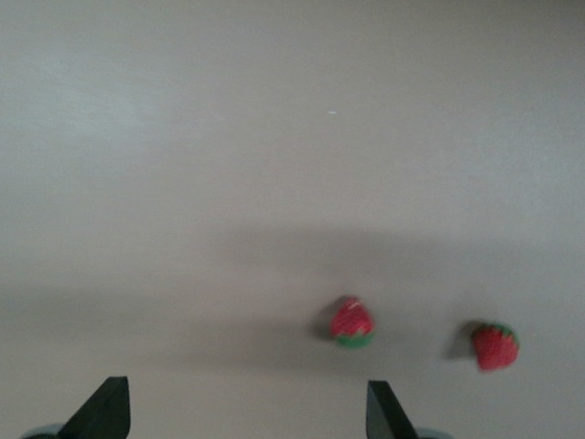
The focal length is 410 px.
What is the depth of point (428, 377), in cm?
32.5
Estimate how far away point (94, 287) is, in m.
0.299
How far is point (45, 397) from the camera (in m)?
0.310
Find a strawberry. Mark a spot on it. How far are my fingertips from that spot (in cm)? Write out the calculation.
Where the fingertips would meet: at (251, 387), depth ≈ 16.4 cm
Strawberry: at (495, 340), depth ≈ 30.2 cm
Forward = object depth - fingertip depth = 30.2 - 16.4 = 13.8 cm
Right of the fingertips ≈ 17.4 cm
Down from the fingertips ≈ 1.6 cm
Straight-line distance = sqrt(forward^2 + right^2 + down^2) = sqrt(13.8^2 + 17.4^2 + 1.6^2) = 22.3 cm
